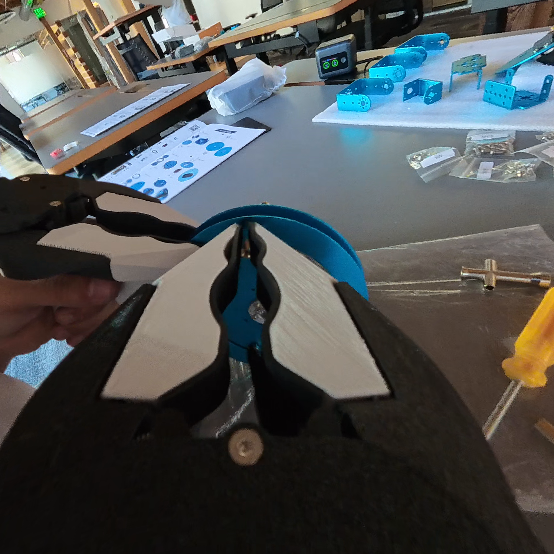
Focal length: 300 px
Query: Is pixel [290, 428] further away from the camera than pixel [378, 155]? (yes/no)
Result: no
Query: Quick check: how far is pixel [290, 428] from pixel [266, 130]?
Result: 49.9 cm
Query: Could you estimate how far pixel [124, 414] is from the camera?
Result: 6.0 cm
